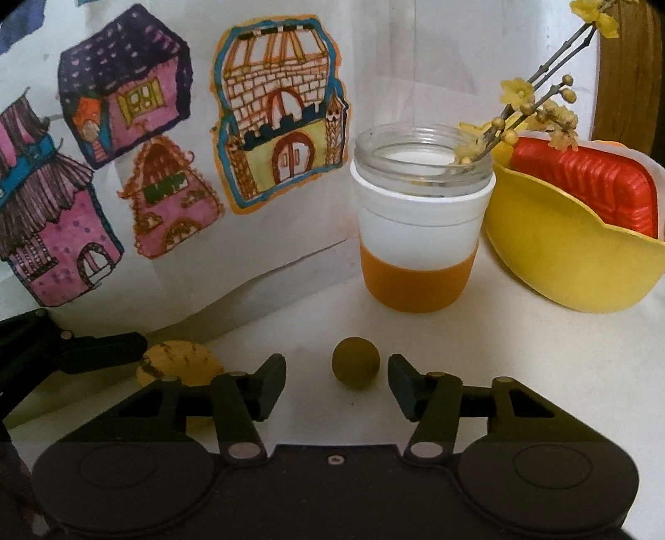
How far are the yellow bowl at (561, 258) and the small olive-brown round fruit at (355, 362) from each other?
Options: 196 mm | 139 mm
139 mm
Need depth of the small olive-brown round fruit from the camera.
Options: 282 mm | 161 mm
161 mm
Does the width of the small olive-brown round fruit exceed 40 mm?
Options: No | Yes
No
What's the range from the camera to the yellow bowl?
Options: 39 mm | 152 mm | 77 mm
152 mm
